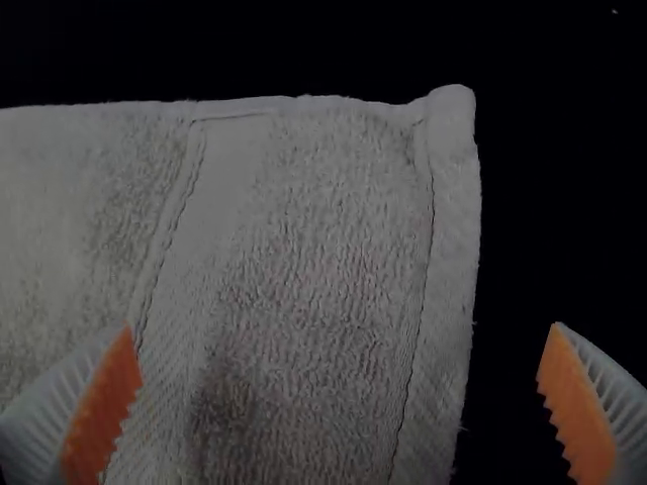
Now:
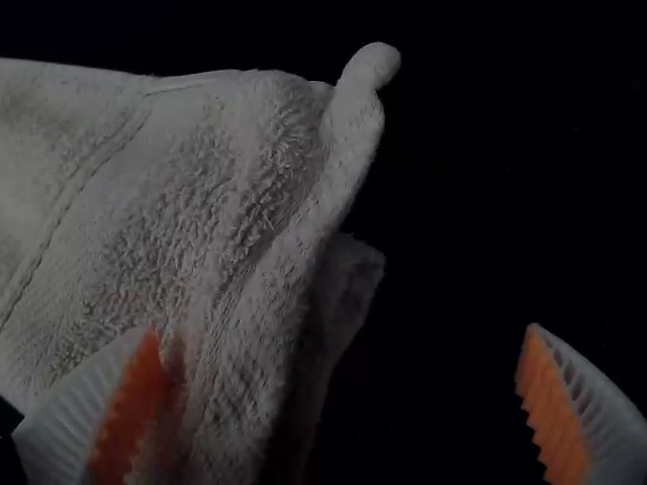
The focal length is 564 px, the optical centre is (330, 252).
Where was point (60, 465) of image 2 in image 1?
on the gripper
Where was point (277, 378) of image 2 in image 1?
moved
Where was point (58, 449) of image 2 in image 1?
on the gripper
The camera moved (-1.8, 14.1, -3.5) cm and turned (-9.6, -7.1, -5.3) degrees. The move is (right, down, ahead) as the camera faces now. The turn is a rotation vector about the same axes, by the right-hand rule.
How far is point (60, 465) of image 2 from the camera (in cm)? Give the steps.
Match in image 1: it moves with the camera, so can't triangulate
Depth by eye ≈ 8.0 cm
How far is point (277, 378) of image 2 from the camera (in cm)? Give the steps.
Match in image 1: it moved, so can't triangulate
Depth by eye ≈ 12.2 cm
